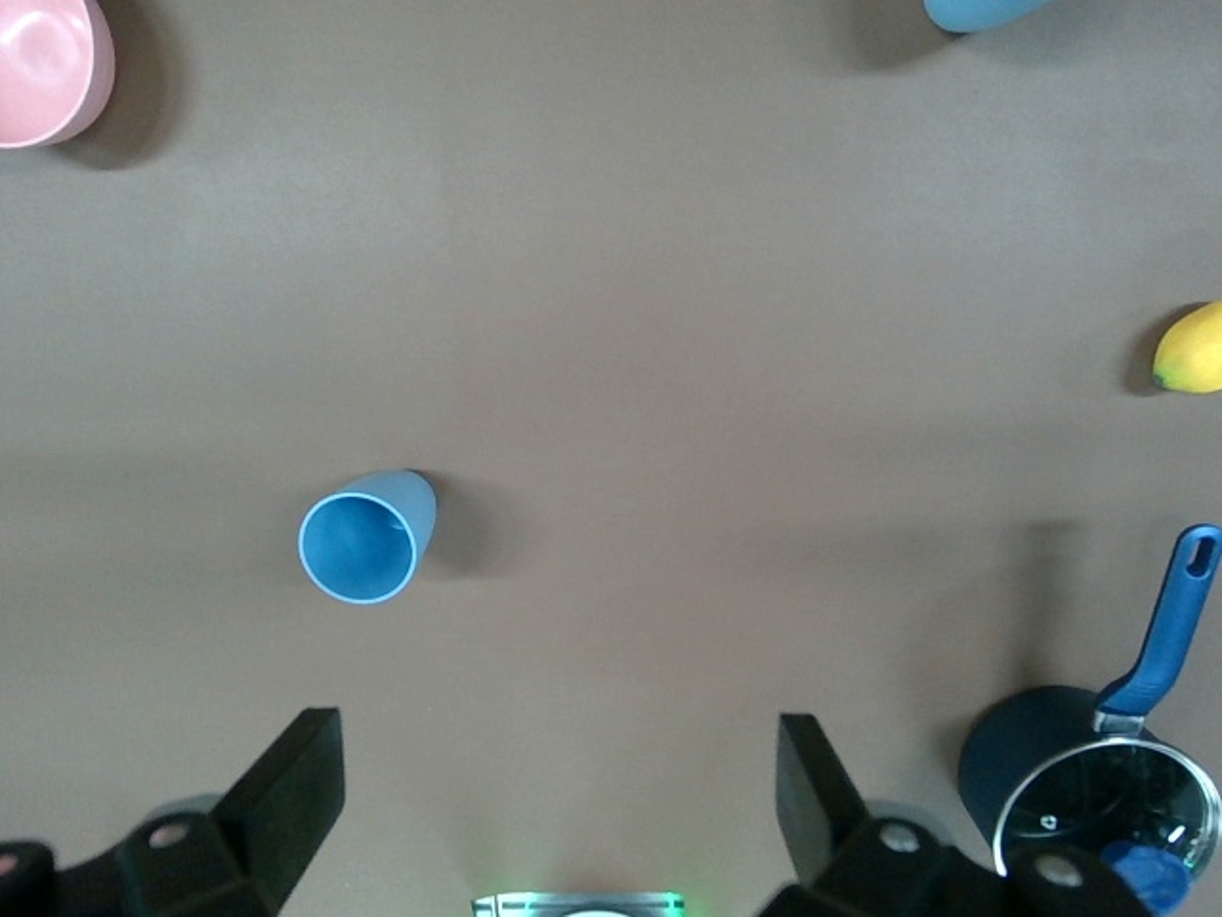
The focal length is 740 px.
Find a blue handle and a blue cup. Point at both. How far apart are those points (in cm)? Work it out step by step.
Blue handle: at (1131, 696), depth ≈ 53.0 cm
Blue cup: at (363, 539), depth ≈ 55.2 cm
Gap in the image plane ≈ 57.3 cm
Depth gap = 55.2 − 53.0 = 2.2 cm
Distance = √(gap in the image plane² + depth gap²) = √(57.3² + 2.2²) = 57.3 cm
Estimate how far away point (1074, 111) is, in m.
0.51
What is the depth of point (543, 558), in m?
0.60
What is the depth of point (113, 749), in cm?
64.8
